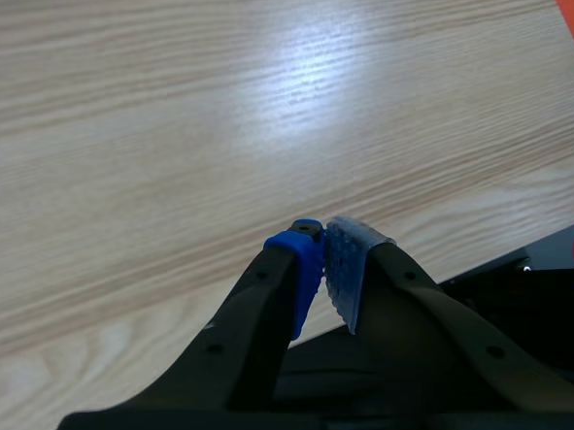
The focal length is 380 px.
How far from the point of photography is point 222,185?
171 millimetres

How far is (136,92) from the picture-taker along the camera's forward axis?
17.2 centimetres

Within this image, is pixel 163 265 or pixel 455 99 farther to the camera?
pixel 455 99

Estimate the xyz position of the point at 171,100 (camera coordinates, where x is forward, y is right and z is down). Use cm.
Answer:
(17.4, -5.2, -5.2)

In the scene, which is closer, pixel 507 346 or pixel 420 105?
pixel 507 346

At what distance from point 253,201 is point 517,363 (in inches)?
4.93

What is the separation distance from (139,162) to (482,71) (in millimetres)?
184

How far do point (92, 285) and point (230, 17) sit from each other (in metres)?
0.14

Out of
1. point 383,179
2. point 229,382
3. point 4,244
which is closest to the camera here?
point 229,382

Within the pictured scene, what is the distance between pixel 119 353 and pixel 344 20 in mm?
189

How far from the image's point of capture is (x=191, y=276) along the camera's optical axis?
161 millimetres

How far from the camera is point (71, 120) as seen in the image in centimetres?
16.5

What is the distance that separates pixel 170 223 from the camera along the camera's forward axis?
16.4cm

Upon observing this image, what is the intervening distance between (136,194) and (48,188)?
35 mm

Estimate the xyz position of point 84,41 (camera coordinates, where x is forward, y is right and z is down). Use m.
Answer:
(0.172, -0.091, -0.078)

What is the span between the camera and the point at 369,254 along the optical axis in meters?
0.10

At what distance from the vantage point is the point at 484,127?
0.20 metres

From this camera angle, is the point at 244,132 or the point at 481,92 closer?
the point at 244,132

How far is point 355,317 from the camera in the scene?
11.2cm

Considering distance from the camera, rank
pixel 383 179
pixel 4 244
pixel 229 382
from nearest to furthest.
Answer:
1. pixel 229 382
2. pixel 4 244
3. pixel 383 179

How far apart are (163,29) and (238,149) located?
68mm

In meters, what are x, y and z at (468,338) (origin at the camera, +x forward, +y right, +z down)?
(0.069, 0.034, 0.023)

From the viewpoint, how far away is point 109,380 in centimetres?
14.9
